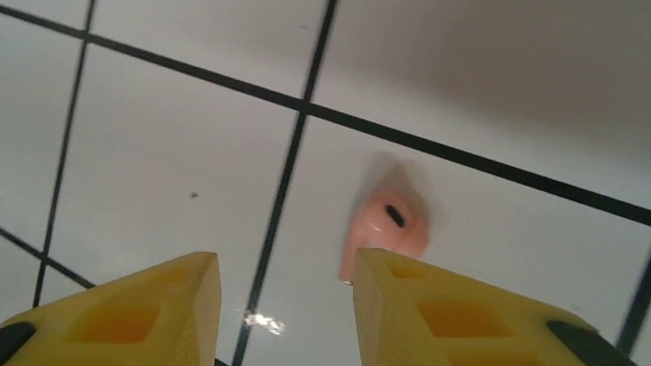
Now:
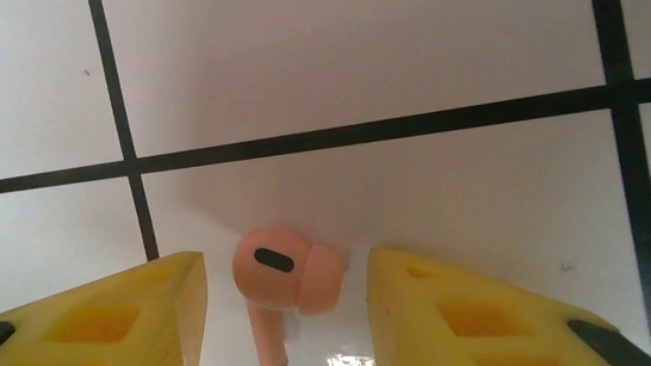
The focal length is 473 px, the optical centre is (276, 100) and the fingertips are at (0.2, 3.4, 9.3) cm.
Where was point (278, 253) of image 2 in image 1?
[399, 214]
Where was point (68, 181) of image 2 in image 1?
[245, 91]
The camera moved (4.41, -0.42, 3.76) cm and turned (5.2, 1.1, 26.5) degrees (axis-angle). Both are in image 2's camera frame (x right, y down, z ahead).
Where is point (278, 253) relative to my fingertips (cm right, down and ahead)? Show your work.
Match in image 1: (399, 214)
Lens distortion: small
With the camera's turn undone = (399, 214) rotated by (-5.2, -1.1, -26.5) degrees = (440, 192)
Parallax in x = 440 − 278 = 162 px
Pixels from centre = 440 − 276 = 164 px
Depth = (focal length × move right − pixels from centre × move ahead) / parallax = (473 × 4.41 − 164 × 3.76) / 162 = (2085.93 − 616.64) / 162 = 1469.29 / 162 = 9.1 cm
Right of the camera = (x − centre x) × depth / focal length = (278 − 276) × 9.1 / 473 = 0.0 cm
Down from the camera = (y − centre y) × depth / focal length = (253 − 100) × 9.1 / 473 = 2.9 cm
From the fingertips = (right, down, depth) − fingertips = (0.0, 2.9, 9.1) − (0.2, 3.4, 9.3) = (-0.2, -0.5, -0.2) cm
If I closed now, would that point be between the fingertips? yes
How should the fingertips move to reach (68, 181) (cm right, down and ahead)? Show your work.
Match in image 1: (245, 91)
Lens distortion: small
With the camera's turn undone = (245, 91) rotated by (-5.2, -1.1, -26.5) degrees = (245, 149)
Parallax in x = 245 − 68 = 177 px
Pixels from centre = 245 − 276 = -31 px
Depth = (focal length × move right − pixels from centre × move ahead) / parallax = (473 × 4.41 − (-31) × 3.76) / 177 = (2085.93 − (-116.56)) / 177 = 2202.49 / 177 = 12.4 cm
Right of the camera = (x − centre x) × depth / focal length = (68 − 276) × 12.4 / 473 = -5.5 cm
Down from the camera = (y − centre y) × depth / focal length = (181 − 100) × 12.4 / 473 = 2.1 cm
From the fingertips = (right, down, depth) − fingertips = (-5.5, 2.1, 12.4) − (0.2, 3.4, 9.3) = (-5.7, -1.3, 3.1) cm
If I closed now, would that point be between the fingertips? no
